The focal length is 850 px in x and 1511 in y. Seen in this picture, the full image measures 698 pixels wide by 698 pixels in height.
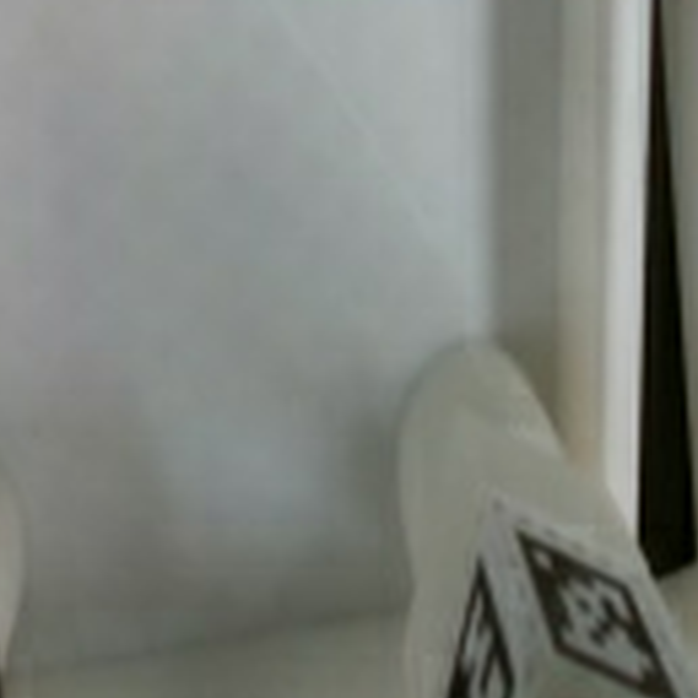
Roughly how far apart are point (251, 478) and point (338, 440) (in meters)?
0.019

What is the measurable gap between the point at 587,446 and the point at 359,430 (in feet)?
0.153

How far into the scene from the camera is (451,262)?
0.593ft

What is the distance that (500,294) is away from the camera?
0.183 meters

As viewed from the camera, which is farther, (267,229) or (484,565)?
(267,229)

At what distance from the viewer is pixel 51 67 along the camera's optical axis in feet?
0.537

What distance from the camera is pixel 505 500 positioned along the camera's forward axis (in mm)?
144

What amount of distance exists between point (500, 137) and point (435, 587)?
55 millimetres

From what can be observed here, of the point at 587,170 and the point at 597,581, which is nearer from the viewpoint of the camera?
the point at 597,581

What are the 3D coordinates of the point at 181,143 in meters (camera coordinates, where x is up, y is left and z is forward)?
(0.023, 0.034, 0.170)

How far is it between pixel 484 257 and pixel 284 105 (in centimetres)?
4.6

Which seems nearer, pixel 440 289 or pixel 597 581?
pixel 597 581

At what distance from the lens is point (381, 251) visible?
179 mm

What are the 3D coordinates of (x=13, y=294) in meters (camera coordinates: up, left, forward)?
(0.006, 0.069, 0.172)

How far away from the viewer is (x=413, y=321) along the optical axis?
183 mm

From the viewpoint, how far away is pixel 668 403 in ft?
0.635

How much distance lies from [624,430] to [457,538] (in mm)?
37

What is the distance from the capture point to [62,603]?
18.7cm

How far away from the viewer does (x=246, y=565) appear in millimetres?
190

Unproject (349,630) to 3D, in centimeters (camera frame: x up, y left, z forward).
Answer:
(-3.5, 0.0, 19.1)
